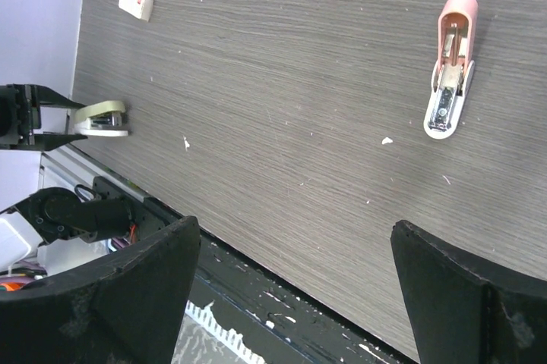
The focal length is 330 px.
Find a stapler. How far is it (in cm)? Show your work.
Pixel: (453, 68)
Endpoints: (435, 66), (472, 72)
Size in the image = sqrt((472 - 435)**2 + (72 - 66)**2) = 37 px
Actual size ~ 2.8 cm
Depth = focal length * actual size / size in the image = 330 * 2.8 / 37 = 25.0 cm
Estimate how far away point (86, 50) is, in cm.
56.4
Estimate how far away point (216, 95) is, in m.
0.42
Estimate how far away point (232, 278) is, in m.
0.43
